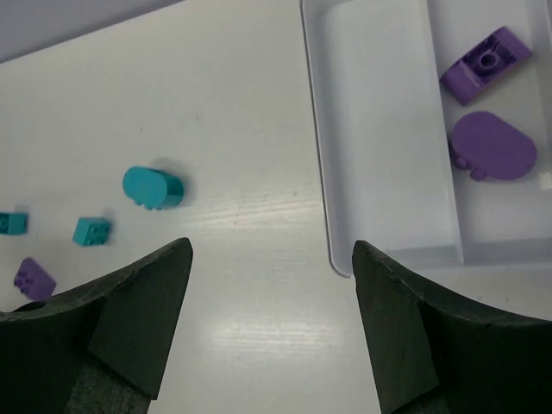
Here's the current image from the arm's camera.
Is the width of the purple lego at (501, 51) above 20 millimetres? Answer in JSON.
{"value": true}
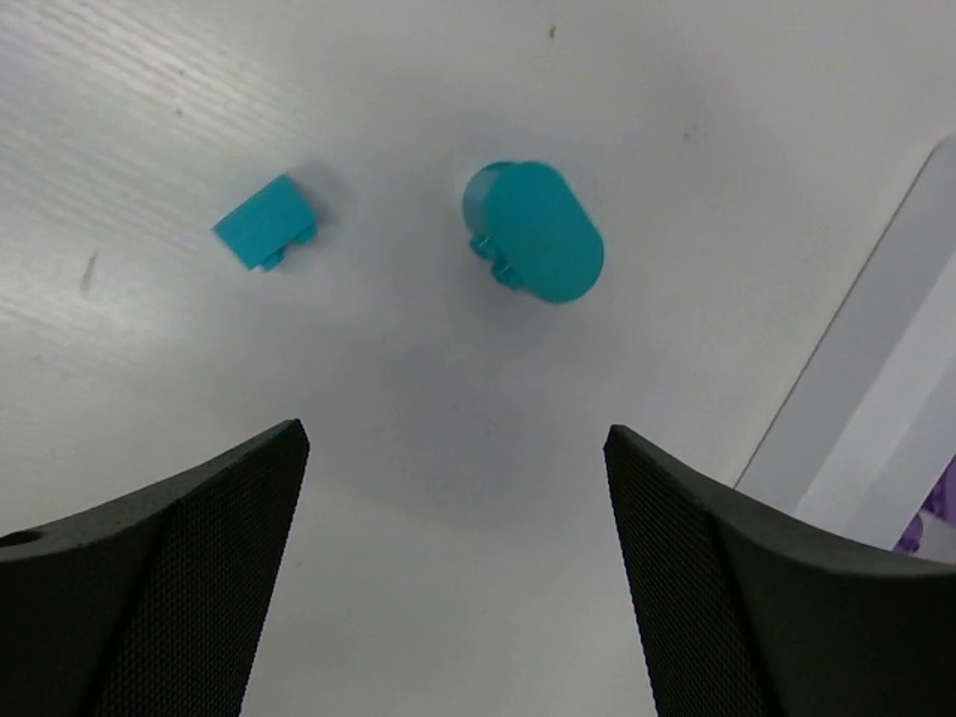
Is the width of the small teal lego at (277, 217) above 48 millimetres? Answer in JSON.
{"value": false}
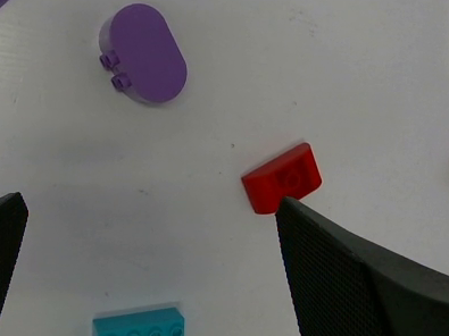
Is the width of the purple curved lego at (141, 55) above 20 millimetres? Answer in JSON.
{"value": true}
